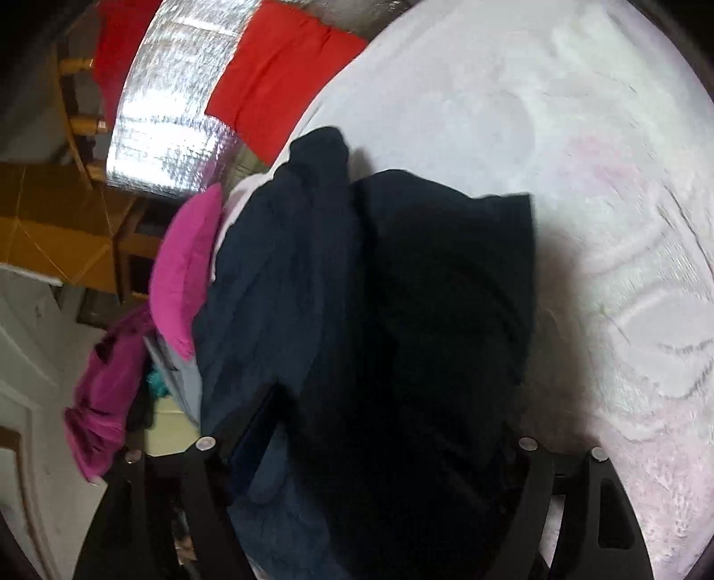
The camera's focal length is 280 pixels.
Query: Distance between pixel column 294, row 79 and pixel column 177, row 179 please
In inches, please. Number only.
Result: 24.6
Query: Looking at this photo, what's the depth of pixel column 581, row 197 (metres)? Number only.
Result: 0.072
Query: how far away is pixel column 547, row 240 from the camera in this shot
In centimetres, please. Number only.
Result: 8.4
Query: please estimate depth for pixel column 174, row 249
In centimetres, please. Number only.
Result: 49.9
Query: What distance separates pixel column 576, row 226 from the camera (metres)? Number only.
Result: 0.074
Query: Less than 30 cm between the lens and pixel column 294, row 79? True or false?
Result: false
